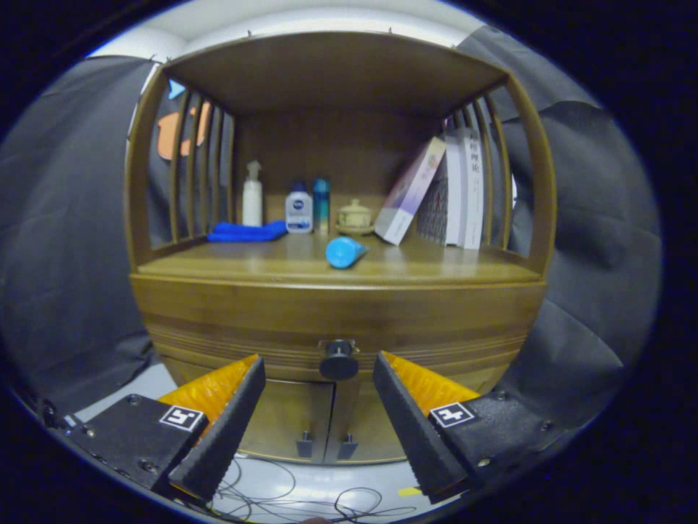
i need the depth for the small lidded pot seen at column 354, row 217
Report lengths in cm. Roughly is fine. Answer in JSON.

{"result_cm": 47}

distance from camera to the folded blue cloth seen at column 246, row 231, in cm? Roughly is fine. Answer in JSON.

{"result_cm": 40}

How much distance separates the camera from the drawer seen at column 334, row 331, in cm? Roughly is fine. Answer in JSON.

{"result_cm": 23}

